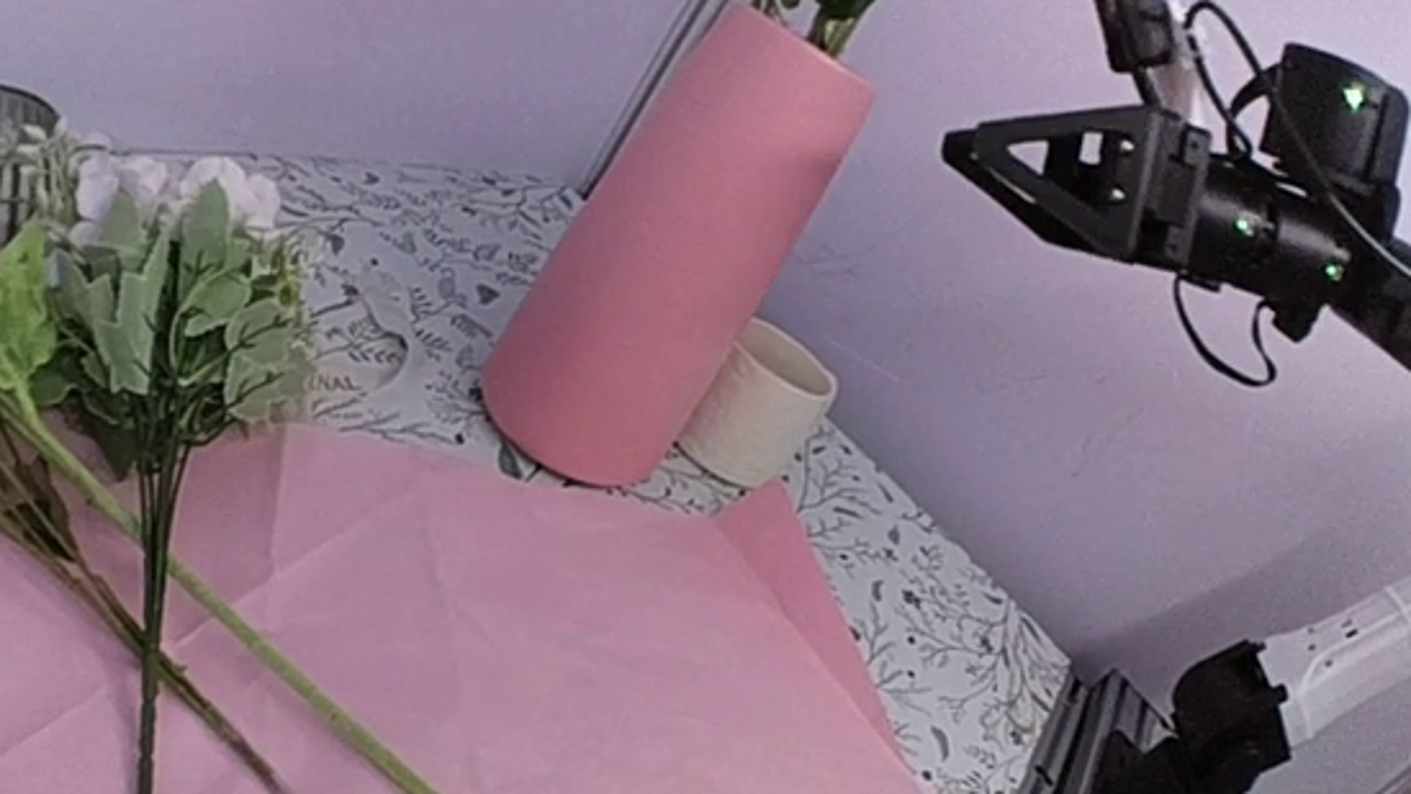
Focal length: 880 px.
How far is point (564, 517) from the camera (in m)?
0.477
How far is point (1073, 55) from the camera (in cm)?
64.4
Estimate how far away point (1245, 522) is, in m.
0.624
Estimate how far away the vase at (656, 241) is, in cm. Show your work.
Physical size ≈ 10.5 cm
Edges: (590, 201), (759, 304)
Apparent size = √((759 - 590)² + (304 - 201)²) = 198 px
Distance = focal length · physical size / apparent size = 880 · 10.5 / 198 = 46.7 cm
